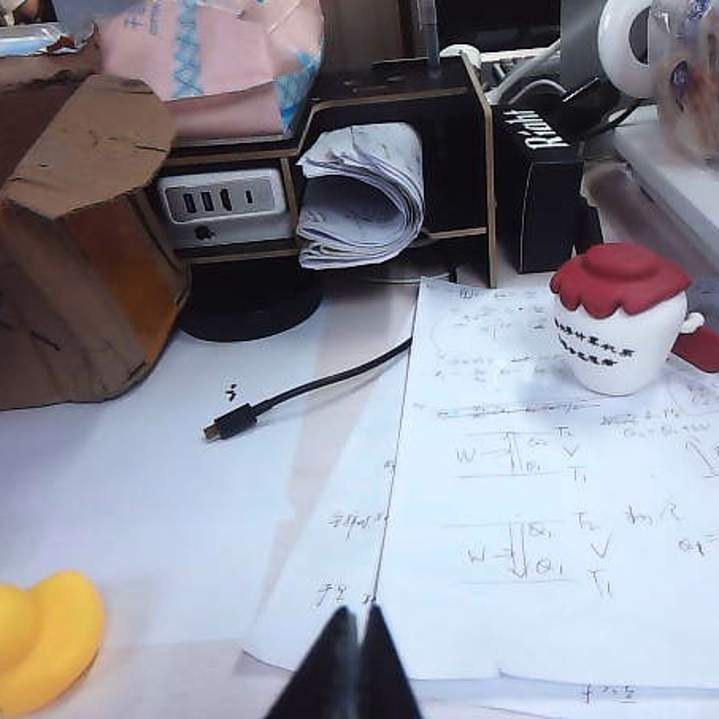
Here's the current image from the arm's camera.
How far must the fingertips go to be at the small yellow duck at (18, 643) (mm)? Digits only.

202

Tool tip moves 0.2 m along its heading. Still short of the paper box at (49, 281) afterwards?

Yes

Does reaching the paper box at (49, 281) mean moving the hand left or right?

left

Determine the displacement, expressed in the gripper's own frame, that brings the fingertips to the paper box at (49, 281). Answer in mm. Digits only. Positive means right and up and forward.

[-183, -82, 251]

